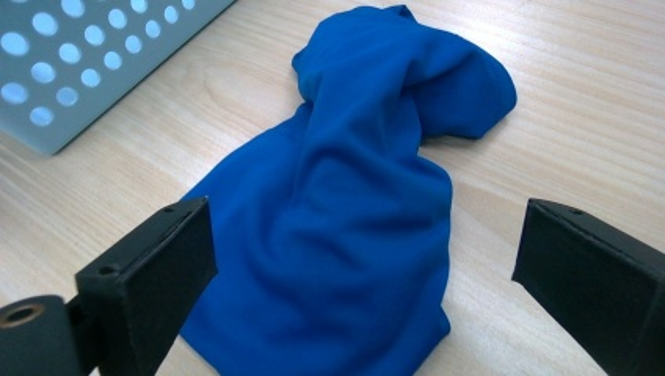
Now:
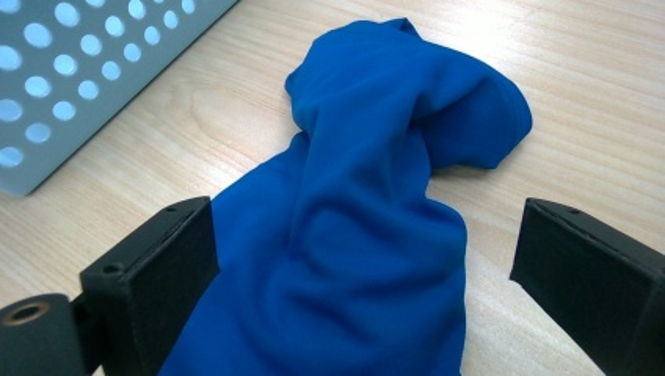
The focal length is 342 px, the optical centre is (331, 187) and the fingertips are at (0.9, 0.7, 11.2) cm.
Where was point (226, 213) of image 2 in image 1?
[234, 170]
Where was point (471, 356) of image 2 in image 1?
[453, 296]
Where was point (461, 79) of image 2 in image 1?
[449, 53]
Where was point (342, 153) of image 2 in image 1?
[342, 111]
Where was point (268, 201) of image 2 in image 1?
[274, 157]
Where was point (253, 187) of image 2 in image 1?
[260, 148]
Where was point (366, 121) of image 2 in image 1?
[363, 85]
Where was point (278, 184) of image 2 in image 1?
[283, 144]
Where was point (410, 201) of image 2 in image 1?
[402, 157]
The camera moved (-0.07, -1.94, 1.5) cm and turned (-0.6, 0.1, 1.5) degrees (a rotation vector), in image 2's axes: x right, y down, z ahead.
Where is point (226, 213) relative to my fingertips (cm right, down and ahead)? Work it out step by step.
Match in image 1: (234, 170)
Lens distortion: small
Corrected for the turn = (234, 170) rotated by (0.6, -0.1, -1.5) degrees = (233, 169)
Shift in y = 169 - 213 = -44 px
Pixels from centre = 169 - 187 = -18 px
Depth = (focal length * move down - pixels from centre * move ahead) / shift = (342 * (-1.94) - (-18) * 1.5) / (-44) = (-663.48 - (-27)) / (-44) = -636.48 / (-44) = 14.5 cm
Right of the camera = (x - centre x) * depth / focal length = (226 - 331) * 14.5 / 342 = -4.5 cm
Down from the camera = (y - centre y) * depth / focal length = (213 - 187) * 14.5 / 342 = 1.1 cm
From the fingertips = (right, down, depth) - fingertips = (-4.5, 1.1, 14.5) - (0.9, 0.7, 11.2) = (-5.4, 0.4, 3.3) cm
Would closing now pinch that exact spot? no
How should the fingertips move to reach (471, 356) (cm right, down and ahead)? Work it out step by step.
Match in image 1: (453, 296)
Lens distortion: small
Corrected for the turn = (453, 296) rotated by (0.6, -0.1, -1.5) degrees = (455, 289)
Shift in y = 289 - 356 = -67 px
Pixels from centre = 289 - 187 = 102 px
Depth = (focal length * move down - pixels from centre * move ahead) / shift = (342 * (-1.94) - 102 * 1.5) / (-67) = (-663.48 - 153) / (-67) = -816.48 / (-67) = 12.2 cm
Right of the camera = (x - centre x) * depth / focal length = (471 - 331) * 12.2 / 342 = 5.0 cm
Down from the camera = (y - centre y) * depth / focal length = (356 - 187) * 12.2 / 342 = 6.0 cm
From the fingertips = (right, down, depth) - fingertips = (5.0, 6.0, 12.2) - (0.9, 0.7, 11.2) = (4.1, 5.3, 1.0) cm
Would closing now pinch that exact spot? no
